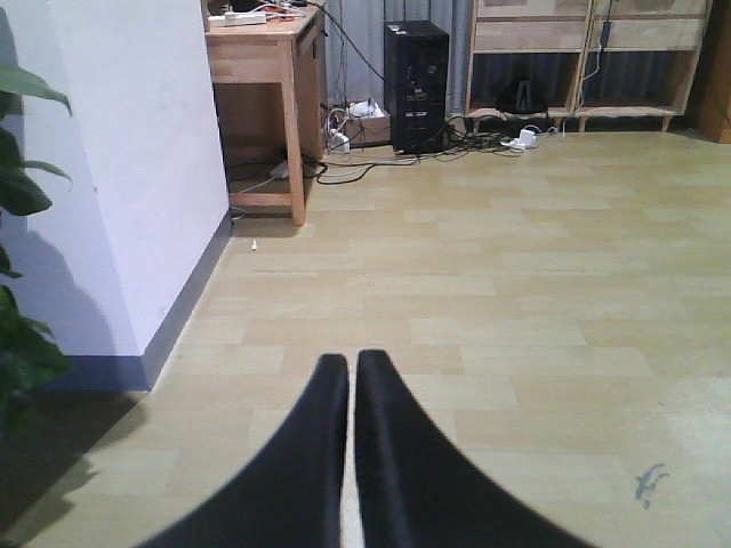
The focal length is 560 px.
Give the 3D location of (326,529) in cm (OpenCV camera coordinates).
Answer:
(-0.3, 2.9, 6.0)

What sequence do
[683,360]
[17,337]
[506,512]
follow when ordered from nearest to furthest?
[506,512] < [17,337] < [683,360]

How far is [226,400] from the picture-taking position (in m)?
1.40

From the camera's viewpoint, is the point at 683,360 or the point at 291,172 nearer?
the point at 683,360

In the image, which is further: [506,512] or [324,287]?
[324,287]

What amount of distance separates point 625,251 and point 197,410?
151.7 centimetres

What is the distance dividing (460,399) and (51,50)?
1.15m

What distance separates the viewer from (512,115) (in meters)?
3.15

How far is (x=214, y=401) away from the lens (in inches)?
55.21

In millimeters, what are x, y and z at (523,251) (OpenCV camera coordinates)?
(605, 0, 2017)

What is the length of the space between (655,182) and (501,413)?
5.565ft

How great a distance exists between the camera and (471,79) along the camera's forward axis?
3.17 meters

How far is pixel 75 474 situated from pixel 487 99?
2893mm

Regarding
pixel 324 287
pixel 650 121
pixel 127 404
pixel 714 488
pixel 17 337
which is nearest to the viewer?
pixel 17 337

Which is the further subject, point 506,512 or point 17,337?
point 17,337

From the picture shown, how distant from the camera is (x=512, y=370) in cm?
146.6

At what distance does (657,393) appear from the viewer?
1.38 m

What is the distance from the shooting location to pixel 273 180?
266.8 cm

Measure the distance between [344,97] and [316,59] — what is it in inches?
24.47

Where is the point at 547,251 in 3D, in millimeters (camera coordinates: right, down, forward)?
(688, 0, 2012)

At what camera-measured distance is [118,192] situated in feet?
4.15

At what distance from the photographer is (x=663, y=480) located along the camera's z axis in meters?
1.17

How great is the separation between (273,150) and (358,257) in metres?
1.12
